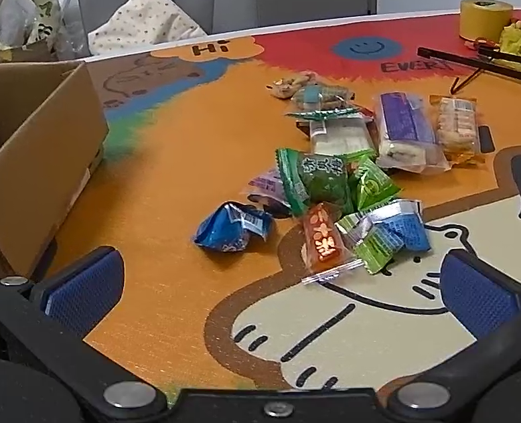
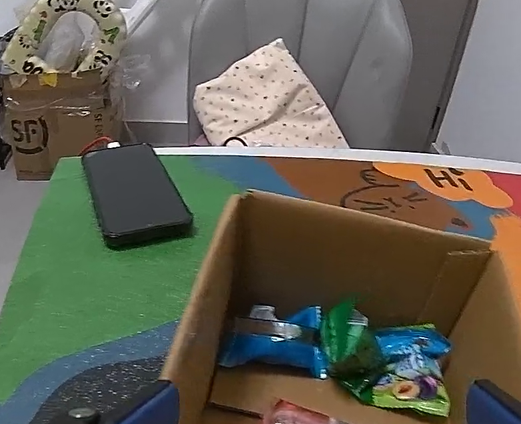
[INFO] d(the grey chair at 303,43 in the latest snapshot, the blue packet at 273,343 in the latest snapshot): 0.929 m
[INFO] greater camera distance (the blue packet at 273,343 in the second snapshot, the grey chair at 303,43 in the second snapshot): the grey chair
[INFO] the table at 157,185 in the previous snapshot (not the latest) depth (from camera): 0.444 m
